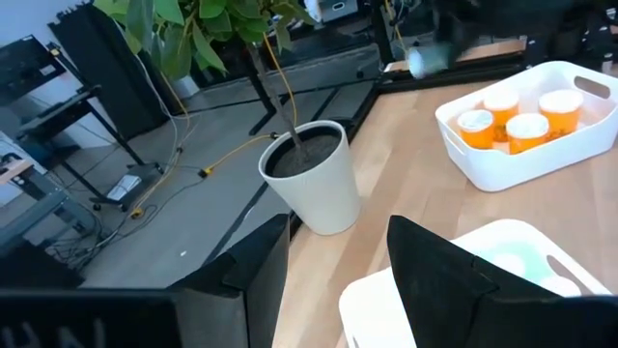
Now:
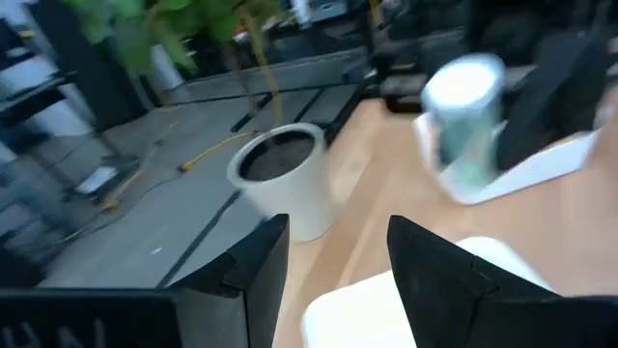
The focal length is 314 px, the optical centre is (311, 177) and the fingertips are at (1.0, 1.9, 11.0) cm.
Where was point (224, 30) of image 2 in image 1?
[253, 32]
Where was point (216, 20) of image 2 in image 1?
[244, 24]
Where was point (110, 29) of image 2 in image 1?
[152, 39]
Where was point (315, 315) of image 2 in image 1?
[347, 301]
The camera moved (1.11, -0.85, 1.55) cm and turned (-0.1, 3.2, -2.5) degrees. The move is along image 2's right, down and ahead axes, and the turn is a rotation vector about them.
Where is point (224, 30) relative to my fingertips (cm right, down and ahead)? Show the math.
Same point in image 1: (253, 32)
Lens distortion: small
Without the rotation = (253, 32) rotated by (0.1, -3.2, 2.5) degrees = (241, 27)
Shift in x = 241 - 224 = 17 px
Pixels from centre = 241 - 311 = -70 px
Depth = (focal length * move right - pixels from centre * move ahead) / shift = (314 * 1.11 - (-70) * 1.55) / 17 = (348.54 - (-108.5)) / 17 = 457.04 / 17 = 26.9 cm
Right of the camera: about -7.6 cm
Down from the camera: about -12.7 cm
From the fingertips = (right, down, depth) - fingertips = (-7.6, -12.7, 26.9) - (1.0, 1.9, 11.0) = (-8.6, -14.6, 15.9) cm
Is that point where the fingertips would close? no
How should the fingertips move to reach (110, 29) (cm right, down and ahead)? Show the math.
Same point in image 1: (152, 39)
Lens distortion: small
Without the rotation = (152, 39) rotated by (0.1, -3.2, 2.5) degrees = (136, 27)
Shift in x = 136 - 110 = 26 px
Pixels from centre = 136 - 311 = -175 px
Depth = (focal length * move right - pixels from centre * move ahead) / shift = (314 * 1.11 - (-175) * 1.55) / 26 = (348.54 - (-271.25)) / 26 = 619.79 / 26 = 23.8 cm
Right of the camera: about -15.5 cm
Down from the camera: about -11.4 cm
From the fingertips = (right, down, depth) - fingertips = (-15.5, -11.4, 23.8) - (1.0, 1.9, 11.0) = (-16.5, -13.3, 12.8) cm
Is that point where the fingertips would close? no
